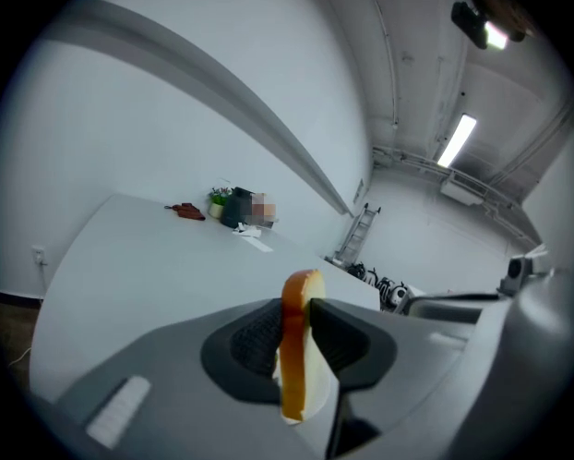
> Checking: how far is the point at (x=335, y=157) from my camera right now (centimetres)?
143.1
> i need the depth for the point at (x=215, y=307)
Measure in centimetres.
20.8
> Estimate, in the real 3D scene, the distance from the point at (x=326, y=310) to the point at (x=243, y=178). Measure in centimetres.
96.3
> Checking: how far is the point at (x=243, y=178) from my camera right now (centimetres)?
89.6
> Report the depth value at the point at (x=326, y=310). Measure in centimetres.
8.5
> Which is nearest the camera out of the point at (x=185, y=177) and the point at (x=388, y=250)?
point at (x=185, y=177)
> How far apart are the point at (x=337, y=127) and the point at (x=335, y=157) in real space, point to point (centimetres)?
32.7
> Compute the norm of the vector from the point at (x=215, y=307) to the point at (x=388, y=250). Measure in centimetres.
352.1
